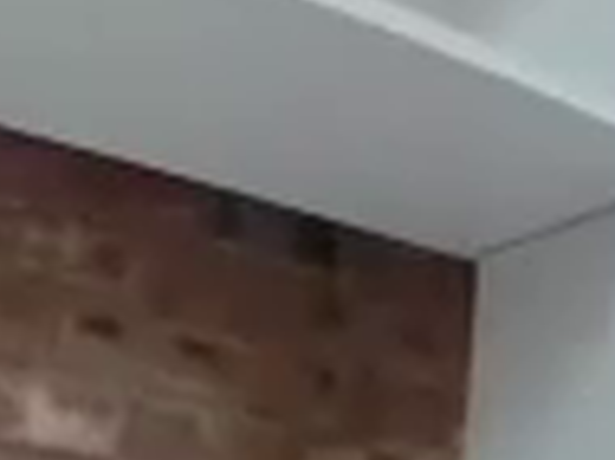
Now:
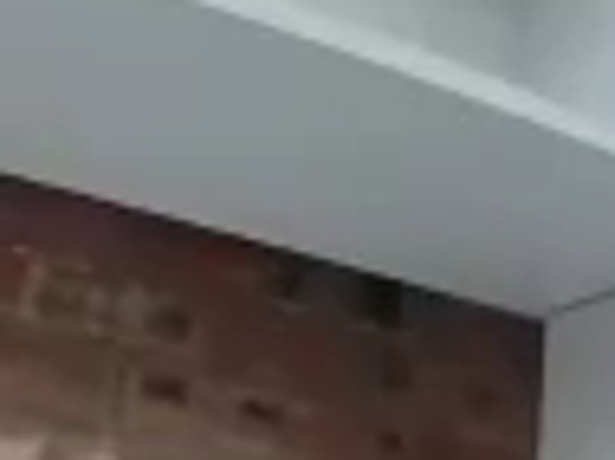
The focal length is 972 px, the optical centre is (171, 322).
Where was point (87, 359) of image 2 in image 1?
[23, 295]
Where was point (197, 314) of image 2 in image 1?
[133, 251]
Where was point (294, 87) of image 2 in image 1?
[220, 21]
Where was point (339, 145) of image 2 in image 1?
[267, 81]
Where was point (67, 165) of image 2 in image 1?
[2, 101]
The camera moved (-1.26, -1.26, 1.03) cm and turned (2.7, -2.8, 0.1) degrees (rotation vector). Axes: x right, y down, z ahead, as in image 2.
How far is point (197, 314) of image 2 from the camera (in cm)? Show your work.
Same point in image 1: (133, 251)
Lens distortion: small
Without the rotation = (133, 251) rotated by (-2.7, 2.8, -0.1) degrees = (180, 297)
Disparity in x = 180 - 197 = -17 px
Pixels from centre = 180 - 171 = 9 px
Depth = (focal length × move right - pixels from centre × move ahead) / disparity = (972 × (-1.26) - 9 × 1.03) / (-17) = (-1224.72 - 9.27) / (-17) = -1233.99 / (-17) = 72.6 cm
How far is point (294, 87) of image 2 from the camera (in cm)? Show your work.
Same point in image 1: (220, 21)
Lens distortion: too large to triangulate
Depth ≈ 45.7 cm
